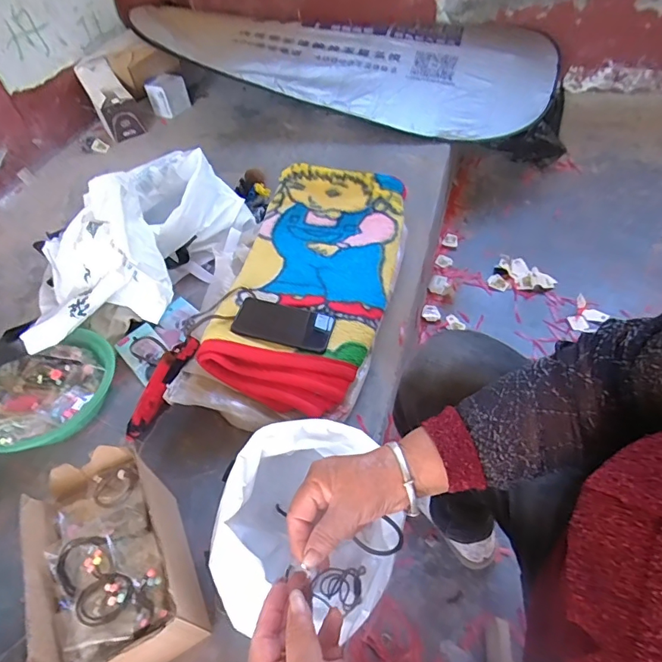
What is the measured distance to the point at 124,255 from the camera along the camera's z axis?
79.1cm

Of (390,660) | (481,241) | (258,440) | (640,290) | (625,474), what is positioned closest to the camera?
(625,474)

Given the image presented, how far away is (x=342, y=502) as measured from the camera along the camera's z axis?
1.188 ft

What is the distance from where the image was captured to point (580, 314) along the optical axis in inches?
43.26

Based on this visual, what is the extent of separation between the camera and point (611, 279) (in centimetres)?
115.4

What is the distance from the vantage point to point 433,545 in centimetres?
78.1

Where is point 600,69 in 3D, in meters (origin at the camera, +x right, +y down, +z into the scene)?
(1.050, -1.014, 1.787)

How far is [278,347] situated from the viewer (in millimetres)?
754

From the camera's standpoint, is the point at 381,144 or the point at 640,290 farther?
the point at 381,144

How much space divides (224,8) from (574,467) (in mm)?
2543

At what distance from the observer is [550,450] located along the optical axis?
36.7 cm

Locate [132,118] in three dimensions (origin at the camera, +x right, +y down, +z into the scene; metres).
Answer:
(-0.650, -0.695, 1.531)

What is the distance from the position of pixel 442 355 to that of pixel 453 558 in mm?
480

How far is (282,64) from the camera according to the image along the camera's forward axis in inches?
60.51

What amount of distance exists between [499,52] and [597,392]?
1.588 metres

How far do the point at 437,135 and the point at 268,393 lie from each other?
3.326 feet

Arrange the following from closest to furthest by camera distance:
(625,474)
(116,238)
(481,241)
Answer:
(625,474), (116,238), (481,241)

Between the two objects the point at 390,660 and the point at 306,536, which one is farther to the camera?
the point at 390,660

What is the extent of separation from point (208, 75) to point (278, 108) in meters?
0.289

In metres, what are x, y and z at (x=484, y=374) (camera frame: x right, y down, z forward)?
(0.153, 0.043, 0.451)

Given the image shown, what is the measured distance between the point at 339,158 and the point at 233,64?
48.0 centimetres

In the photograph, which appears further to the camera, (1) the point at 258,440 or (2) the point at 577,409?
(1) the point at 258,440

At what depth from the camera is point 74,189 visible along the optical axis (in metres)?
1.329
